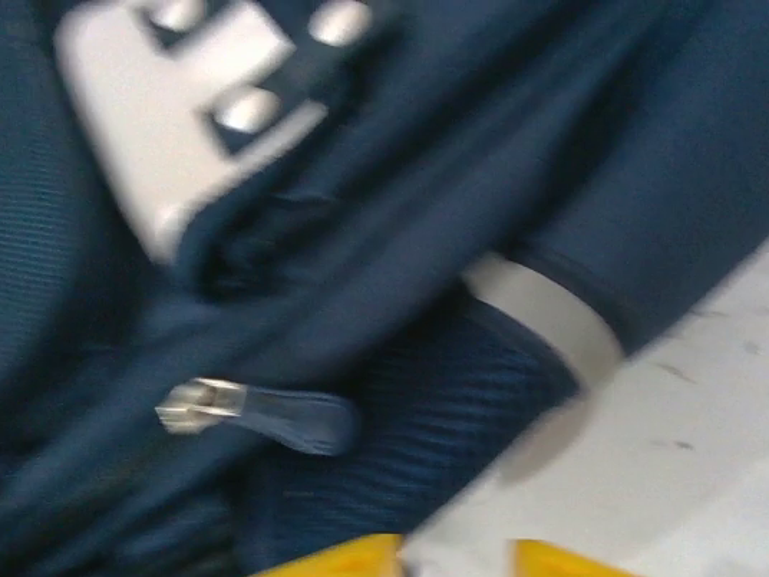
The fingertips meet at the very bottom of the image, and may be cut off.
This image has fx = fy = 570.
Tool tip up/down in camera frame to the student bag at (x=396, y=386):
up
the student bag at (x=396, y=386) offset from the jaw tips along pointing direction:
1.6 inches
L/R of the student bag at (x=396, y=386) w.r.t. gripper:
left
